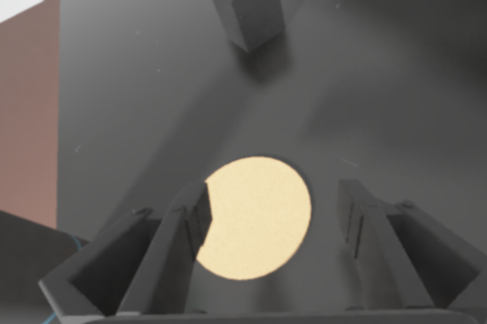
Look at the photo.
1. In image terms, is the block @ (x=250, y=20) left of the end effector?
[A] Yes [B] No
A
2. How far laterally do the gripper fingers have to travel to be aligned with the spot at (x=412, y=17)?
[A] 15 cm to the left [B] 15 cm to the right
B
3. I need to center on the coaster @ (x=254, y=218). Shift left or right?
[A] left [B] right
A
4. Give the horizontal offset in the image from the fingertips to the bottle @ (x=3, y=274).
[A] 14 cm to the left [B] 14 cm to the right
A
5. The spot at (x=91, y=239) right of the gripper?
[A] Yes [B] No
B
